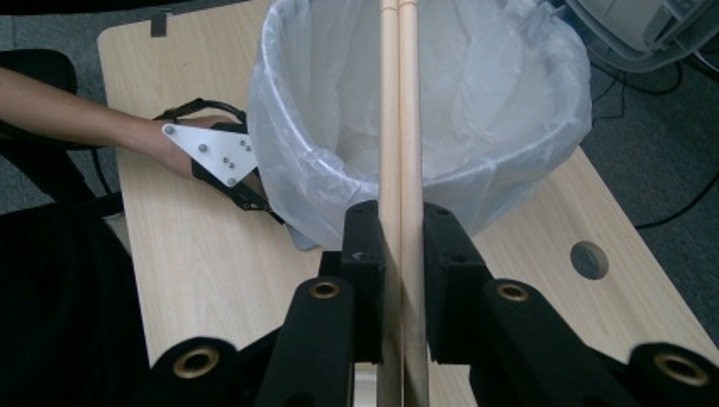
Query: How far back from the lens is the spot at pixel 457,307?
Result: I'd estimate 75 mm.
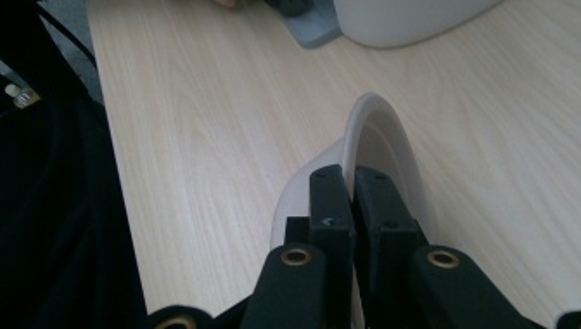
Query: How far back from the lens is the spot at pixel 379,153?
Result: I'd estimate 194 mm.
